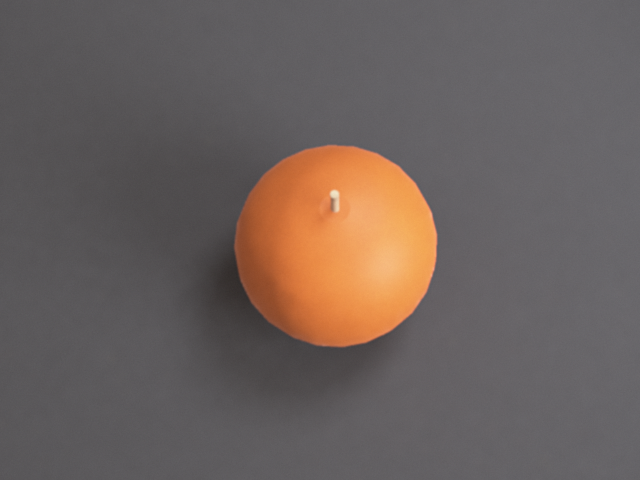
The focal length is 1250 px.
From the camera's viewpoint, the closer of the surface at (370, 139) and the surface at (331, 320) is the surface at (331, 320).
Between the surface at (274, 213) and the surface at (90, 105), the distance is 11.0 centimeters.
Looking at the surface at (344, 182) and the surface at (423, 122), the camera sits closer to the surface at (344, 182).
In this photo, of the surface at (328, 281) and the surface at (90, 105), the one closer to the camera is the surface at (328, 281).
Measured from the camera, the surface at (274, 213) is 36.9 centimeters away.
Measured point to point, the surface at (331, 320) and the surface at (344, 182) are 4.1 centimeters apart.
